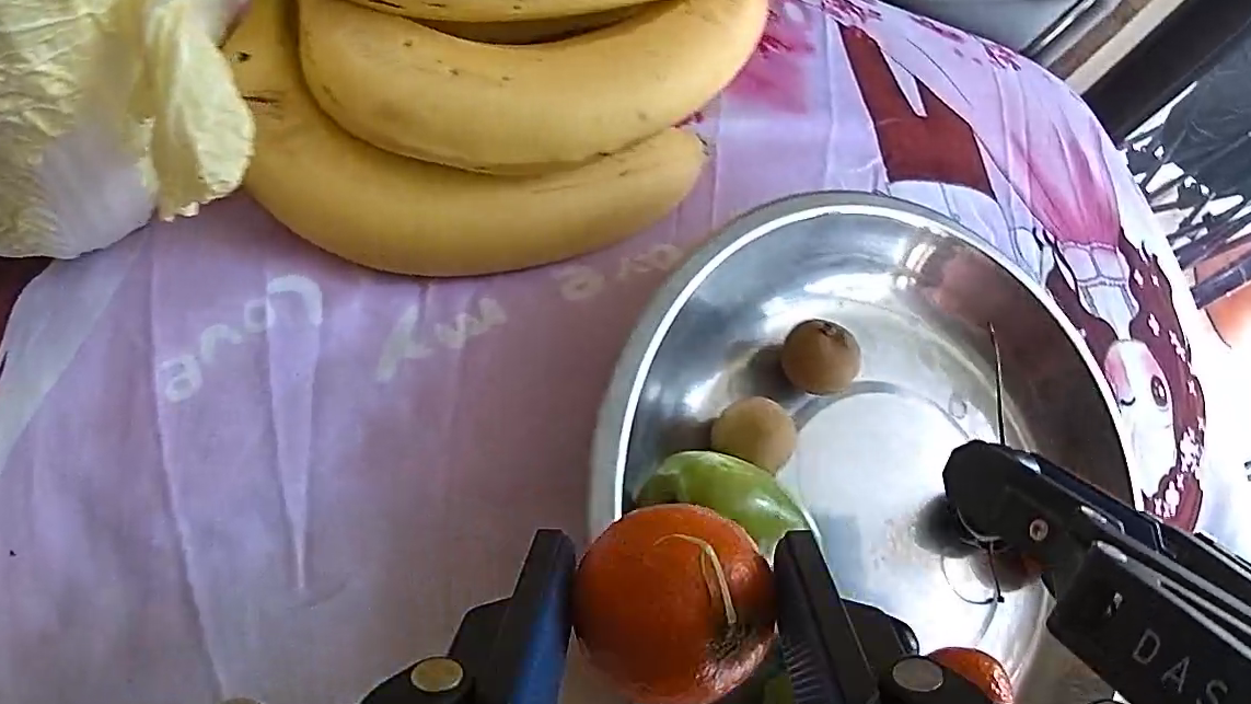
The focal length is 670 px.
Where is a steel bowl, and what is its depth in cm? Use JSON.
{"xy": [929, 300], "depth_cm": 25.9}
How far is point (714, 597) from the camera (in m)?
0.106
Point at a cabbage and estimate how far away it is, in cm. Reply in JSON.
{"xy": [114, 127], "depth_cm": 10.8}
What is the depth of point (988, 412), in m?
0.261
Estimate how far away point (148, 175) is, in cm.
13.6
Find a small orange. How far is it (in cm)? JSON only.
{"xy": [673, 591], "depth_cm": 10.5}
